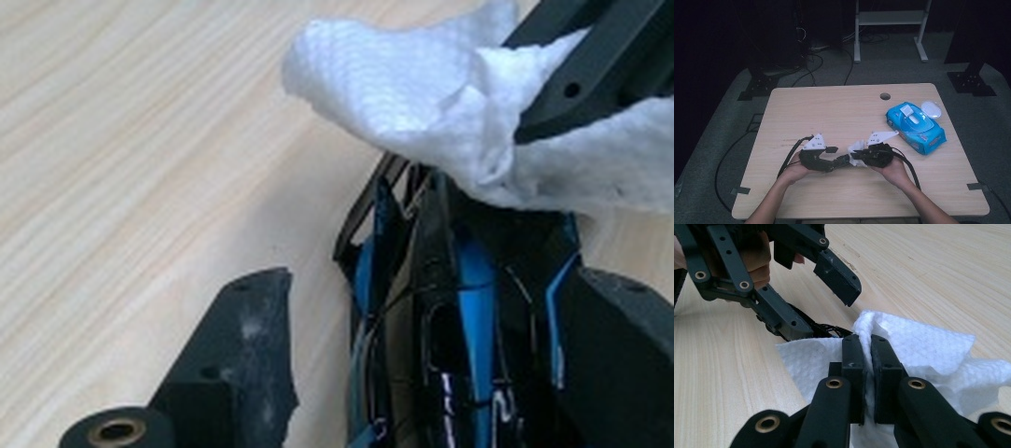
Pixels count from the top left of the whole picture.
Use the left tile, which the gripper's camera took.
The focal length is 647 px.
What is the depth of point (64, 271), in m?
0.20
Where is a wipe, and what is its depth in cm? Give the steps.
Location: (413, 90)
Opposite edges: (480, 200), (564, 36)
Size in the image = sqrt((564 - 480)^2 + (200 - 36)^2) = 184 px
Actual size ≈ 3.4 cm
Depth = focal length * actual size / size in the image = 647 * 3.4 / 184 = 12.0 cm
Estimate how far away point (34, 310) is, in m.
0.19
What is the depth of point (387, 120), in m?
0.12
